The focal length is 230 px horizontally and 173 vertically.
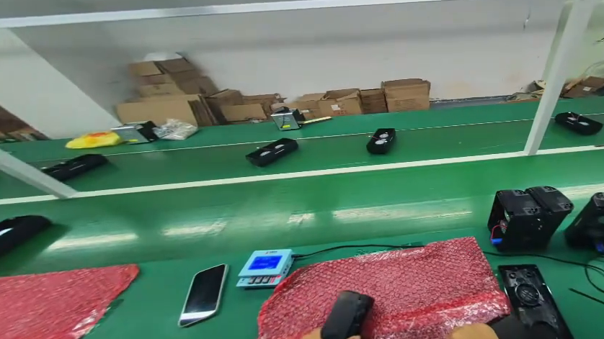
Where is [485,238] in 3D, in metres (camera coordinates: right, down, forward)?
(0.488, 0.282, 0.550)

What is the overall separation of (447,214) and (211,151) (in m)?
1.419

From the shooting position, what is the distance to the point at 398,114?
1616 millimetres

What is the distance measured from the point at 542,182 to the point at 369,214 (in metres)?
0.953

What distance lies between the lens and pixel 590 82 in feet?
6.467

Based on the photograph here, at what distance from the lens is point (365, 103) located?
11.220 ft

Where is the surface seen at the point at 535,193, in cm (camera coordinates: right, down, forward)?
(51.5, 9.6, 38.6)

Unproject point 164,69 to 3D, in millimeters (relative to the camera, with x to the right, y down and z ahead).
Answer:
(-1898, -2036, 4544)

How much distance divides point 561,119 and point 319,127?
60.95 inches

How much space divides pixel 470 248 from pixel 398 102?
291.1 cm

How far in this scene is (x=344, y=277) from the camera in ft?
2.186

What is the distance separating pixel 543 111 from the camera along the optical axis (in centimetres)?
54.5

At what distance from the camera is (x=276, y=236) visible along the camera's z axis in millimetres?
912

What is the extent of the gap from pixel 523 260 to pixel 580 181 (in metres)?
0.892

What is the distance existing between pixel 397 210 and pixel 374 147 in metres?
0.454

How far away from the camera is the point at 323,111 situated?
3.578 m

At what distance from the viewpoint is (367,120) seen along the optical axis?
1598mm

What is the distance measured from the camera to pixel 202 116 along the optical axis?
4.451 meters

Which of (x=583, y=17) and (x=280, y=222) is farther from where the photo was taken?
(x=280, y=222)
